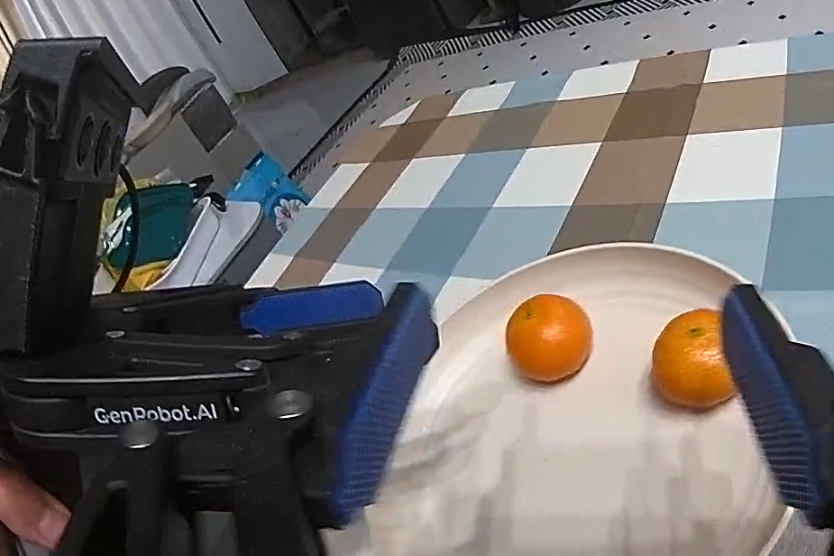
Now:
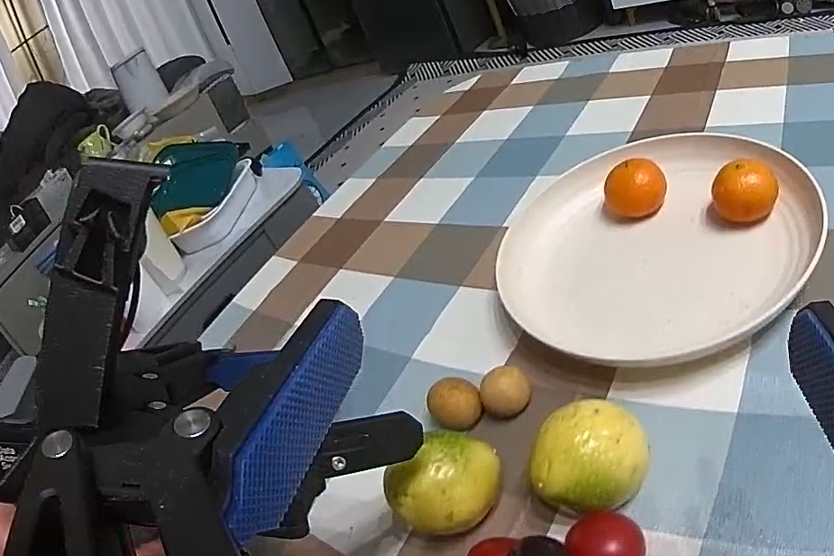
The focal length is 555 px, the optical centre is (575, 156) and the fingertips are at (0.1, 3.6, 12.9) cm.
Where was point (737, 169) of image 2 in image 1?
[687, 337]
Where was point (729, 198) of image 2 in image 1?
[675, 382]
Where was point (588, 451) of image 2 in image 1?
out of view
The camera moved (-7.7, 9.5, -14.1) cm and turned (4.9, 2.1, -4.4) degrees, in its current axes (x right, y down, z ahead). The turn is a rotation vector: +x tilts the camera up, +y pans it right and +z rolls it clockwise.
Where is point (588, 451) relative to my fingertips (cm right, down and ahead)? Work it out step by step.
In image 1: out of view, so can't triangulate
Depth by eye ≈ 21.4 cm
Right of the camera ≈ 0.5 cm
Down from the camera ≈ 12.7 cm
From the fingertips = (right, down, depth) - fingertips = (0.5, 12.7, 21.4) - (0.1, 3.6, 12.9) = (0.4, 9.1, 8.5) cm
Would the fingertips close on that exact spot? no
